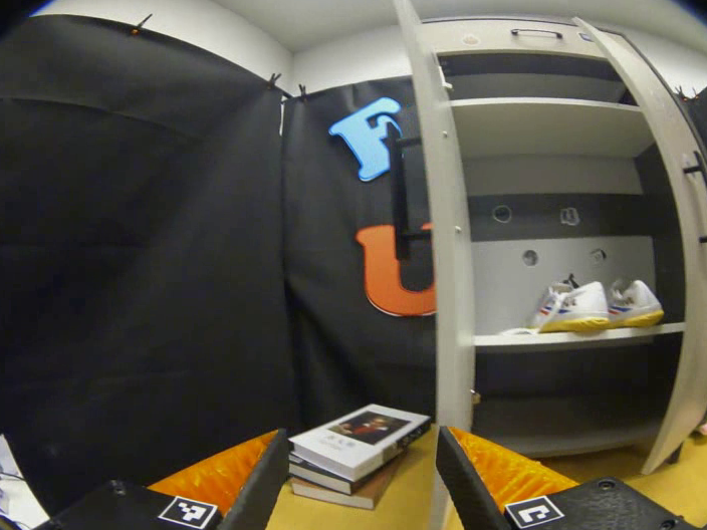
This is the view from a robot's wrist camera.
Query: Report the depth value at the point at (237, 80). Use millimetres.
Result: Roughly 883 millimetres
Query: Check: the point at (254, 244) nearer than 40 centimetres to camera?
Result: No
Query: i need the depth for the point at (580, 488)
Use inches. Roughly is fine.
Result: Roughly 2 inches
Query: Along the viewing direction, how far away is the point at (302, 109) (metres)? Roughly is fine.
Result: Roughly 1.11 metres
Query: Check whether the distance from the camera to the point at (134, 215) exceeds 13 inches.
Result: Yes
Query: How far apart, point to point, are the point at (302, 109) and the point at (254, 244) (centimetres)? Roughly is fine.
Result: Roughly 65 centimetres
